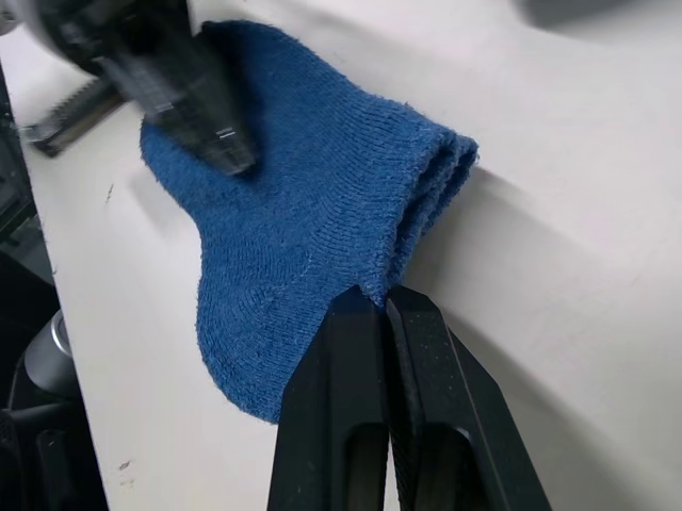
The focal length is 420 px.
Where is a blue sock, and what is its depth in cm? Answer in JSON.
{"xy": [356, 175], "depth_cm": 11.3}
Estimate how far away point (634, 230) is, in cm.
10.4
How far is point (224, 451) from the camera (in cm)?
12.2
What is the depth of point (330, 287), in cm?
10.9
